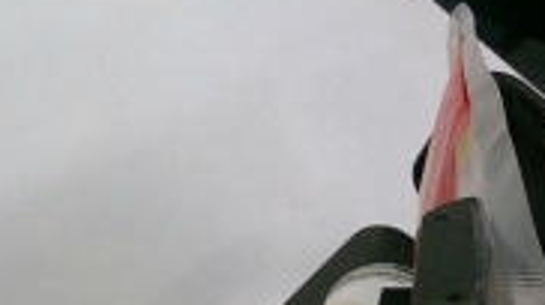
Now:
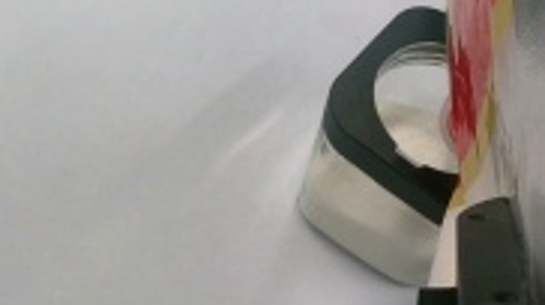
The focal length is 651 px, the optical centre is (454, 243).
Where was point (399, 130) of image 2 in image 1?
out of view
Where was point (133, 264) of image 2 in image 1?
out of view
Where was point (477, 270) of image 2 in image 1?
on the gripper
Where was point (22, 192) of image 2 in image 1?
out of view
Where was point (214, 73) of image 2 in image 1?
[174, 258]
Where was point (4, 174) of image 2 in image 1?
out of view
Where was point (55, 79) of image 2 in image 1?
[10, 262]
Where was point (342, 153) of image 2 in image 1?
out of view
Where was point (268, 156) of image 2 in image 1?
out of view
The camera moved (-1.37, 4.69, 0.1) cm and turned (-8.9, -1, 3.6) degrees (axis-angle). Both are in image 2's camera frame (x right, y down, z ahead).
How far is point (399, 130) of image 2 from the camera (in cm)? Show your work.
Match in image 1: out of view, so can't triangulate
Estimated depth ≈ 24.3 cm
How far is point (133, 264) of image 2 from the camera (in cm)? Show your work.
Match in image 1: out of view, so can't triangulate
Estimated depth ≈ 25.4 cm
